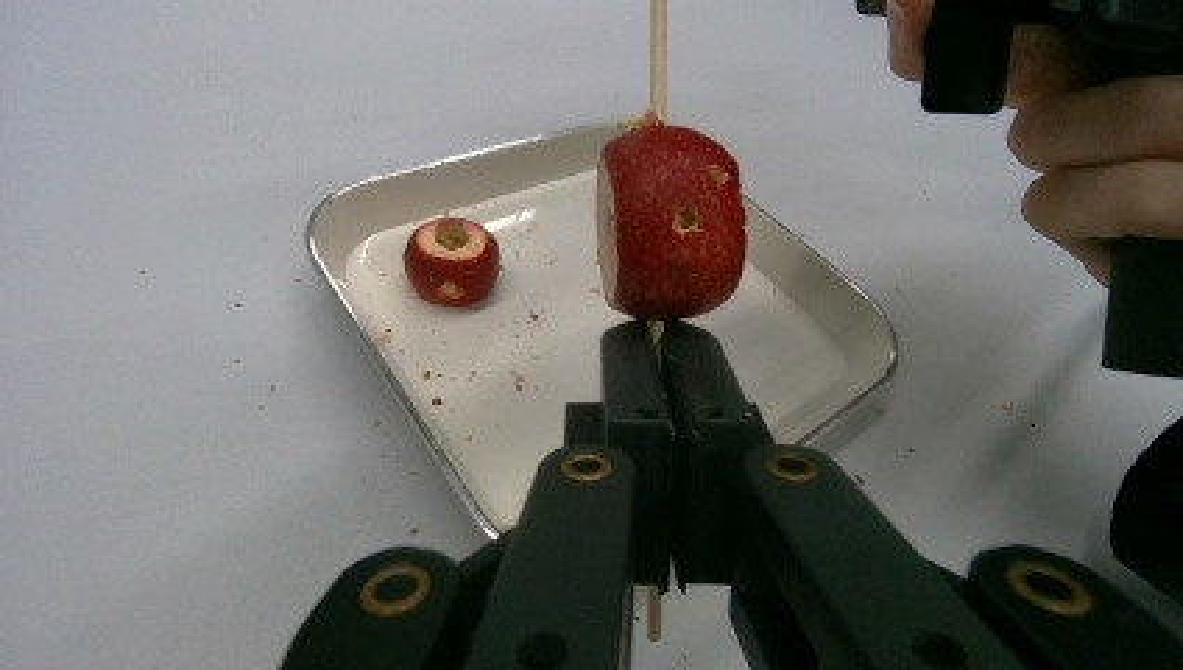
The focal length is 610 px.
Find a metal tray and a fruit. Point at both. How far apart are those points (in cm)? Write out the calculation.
Metal tray: pixel (486, 367), depth ≈ 17.9 cm
Fruit: pixel (453, 252), depth ≈ 18.4 cm
Offset across the image ≈ 3.6 cm
Depth offset = 18.4 - 17.9 = 0.5 cm
Distance = √(offset across the image² + depth offset²) = √(3.6² + 0.5²) = 3.6 cm
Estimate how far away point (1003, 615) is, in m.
0.052
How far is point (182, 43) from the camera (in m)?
0.271
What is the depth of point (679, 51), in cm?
36.0
